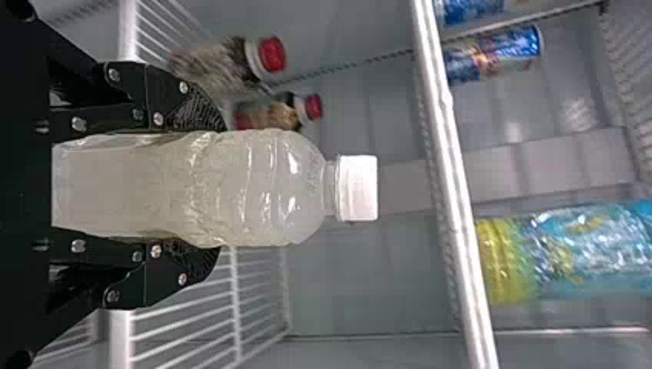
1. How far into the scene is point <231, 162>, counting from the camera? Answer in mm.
144 mm
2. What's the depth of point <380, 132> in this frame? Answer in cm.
60.9 cm
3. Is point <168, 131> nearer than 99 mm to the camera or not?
no
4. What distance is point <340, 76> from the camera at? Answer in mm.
640 mm
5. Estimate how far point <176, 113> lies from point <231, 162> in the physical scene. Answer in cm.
3.3 cm
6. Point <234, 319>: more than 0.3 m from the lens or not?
yes
